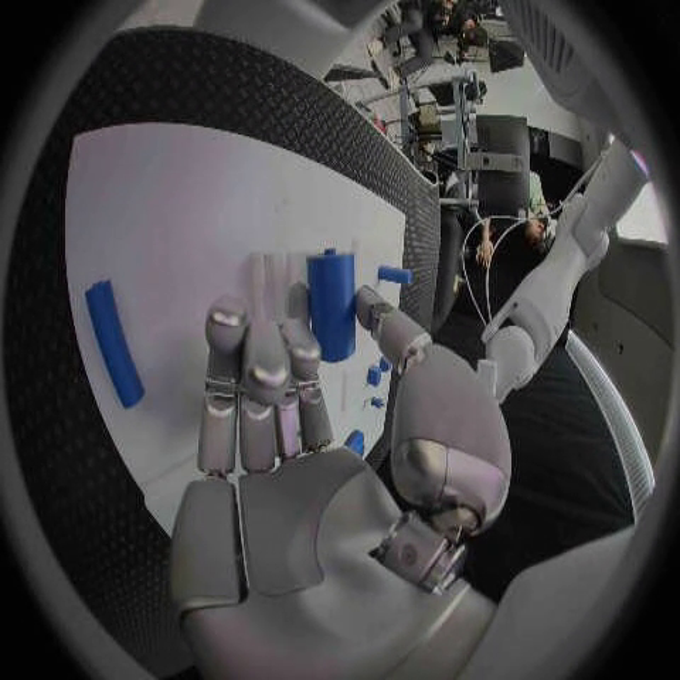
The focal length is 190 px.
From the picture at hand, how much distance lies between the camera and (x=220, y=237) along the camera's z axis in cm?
9.8

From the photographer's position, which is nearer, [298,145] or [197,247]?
[197,247]

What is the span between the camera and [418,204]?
13.86 inches

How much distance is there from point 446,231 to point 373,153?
1165mm

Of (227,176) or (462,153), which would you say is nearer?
(227,176)

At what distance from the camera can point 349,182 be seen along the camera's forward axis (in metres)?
0.17

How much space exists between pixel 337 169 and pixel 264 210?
0.311 feet

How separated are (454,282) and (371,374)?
1.35 m

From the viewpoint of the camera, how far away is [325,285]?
13.1 centimetres

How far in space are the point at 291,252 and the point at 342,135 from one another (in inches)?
4.92

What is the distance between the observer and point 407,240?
0.33m

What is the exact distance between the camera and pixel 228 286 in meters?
0.11

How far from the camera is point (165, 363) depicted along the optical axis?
0.279 feet

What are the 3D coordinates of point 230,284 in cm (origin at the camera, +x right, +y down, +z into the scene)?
(-6.8, -2.9, 11.0)

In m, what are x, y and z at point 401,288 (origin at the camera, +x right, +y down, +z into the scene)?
(0.123, -0.076, 0.339)

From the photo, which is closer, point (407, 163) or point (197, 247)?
point (197, 247)

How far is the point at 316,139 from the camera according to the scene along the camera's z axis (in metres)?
0.13

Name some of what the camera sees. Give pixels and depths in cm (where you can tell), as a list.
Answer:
- blue bar [114,342]
- blue peg [333,305]: 13.4 cm
